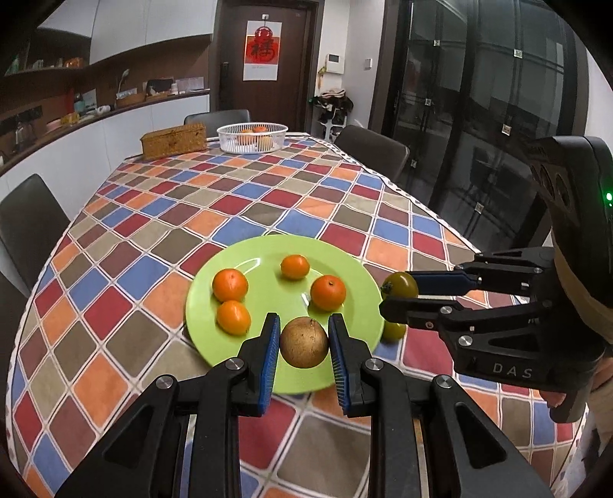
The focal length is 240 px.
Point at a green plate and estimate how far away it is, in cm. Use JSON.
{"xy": [258, 256], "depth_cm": 30.8}
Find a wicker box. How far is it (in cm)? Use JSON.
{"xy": [184, 139], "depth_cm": 69.3}
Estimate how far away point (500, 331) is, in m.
0.081
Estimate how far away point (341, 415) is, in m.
0.176
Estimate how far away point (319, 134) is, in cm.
203.2
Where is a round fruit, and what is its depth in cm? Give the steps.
Pixel: (328, 293)
Edge pixels: (315, 279), (340, 304)
Span in pixels = √((340 - 315)² + (304 - 279)²) = 35 px
Real span ≈ 3.8 cm
Distance from the camera = focal length · real span / span in pixels = 240 · 3.8 / 35 = 26.1 cm
